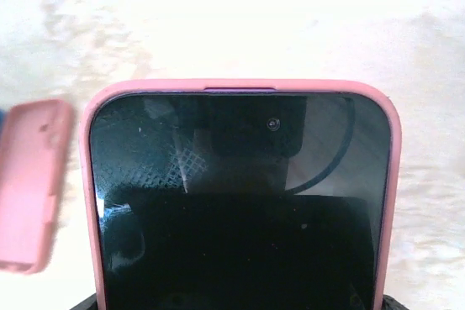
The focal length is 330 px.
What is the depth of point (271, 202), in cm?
7.7
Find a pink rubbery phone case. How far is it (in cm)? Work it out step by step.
Position in the image: (18, 213)
Edge pixels: (8, 269), (39, 101)
Size in pixels = √((39 - 8)² + (269 - 101)²) = 171 px
True size ≈ 15.2 cm
Depth = focal length × true size / size in pixels = 330 × 15.2 / 171 = 29.3 cm
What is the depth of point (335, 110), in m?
0.073
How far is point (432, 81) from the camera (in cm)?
20.2
